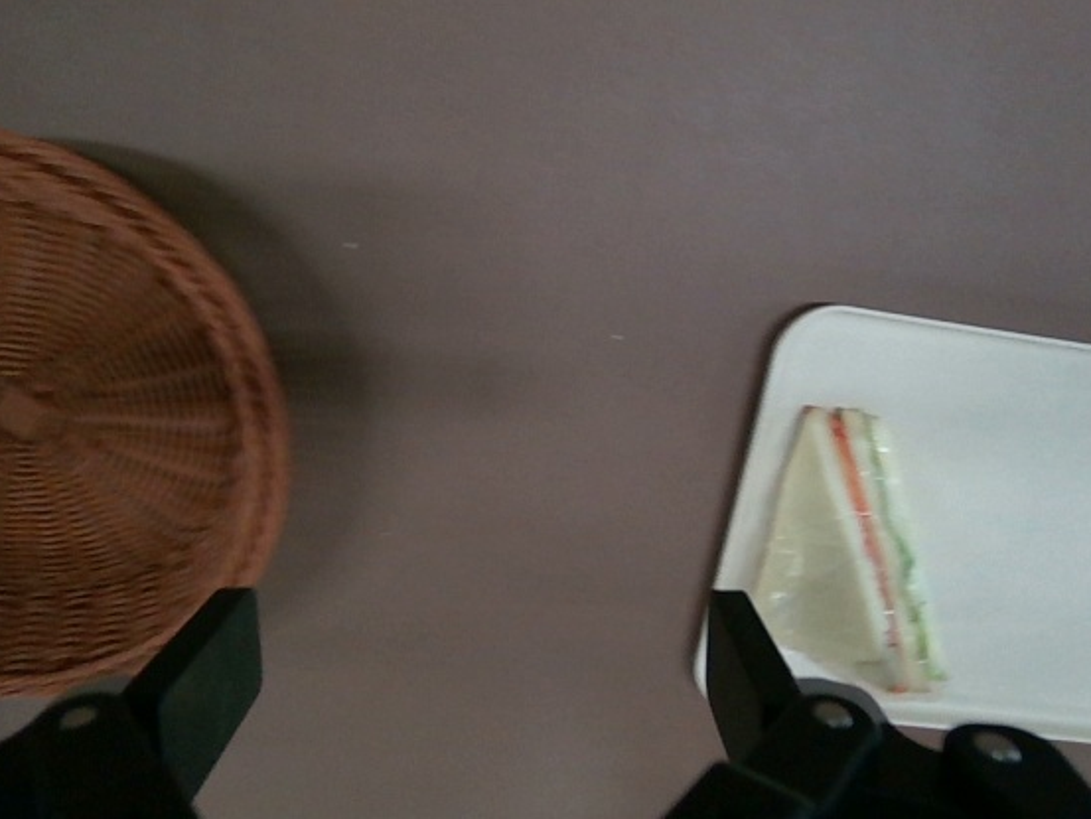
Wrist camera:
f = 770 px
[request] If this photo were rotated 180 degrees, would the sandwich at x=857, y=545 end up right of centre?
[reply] no
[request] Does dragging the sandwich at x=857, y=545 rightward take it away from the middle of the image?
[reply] yes
